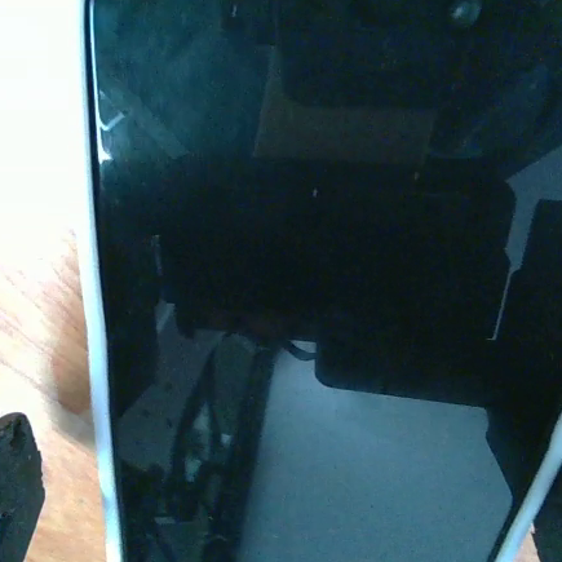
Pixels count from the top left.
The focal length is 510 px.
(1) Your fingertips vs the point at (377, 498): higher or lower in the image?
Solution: Higher.
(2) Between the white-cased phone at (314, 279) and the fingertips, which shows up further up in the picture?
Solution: The white-cased phone at (314, 279).
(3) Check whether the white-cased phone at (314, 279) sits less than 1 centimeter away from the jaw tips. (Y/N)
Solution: N.
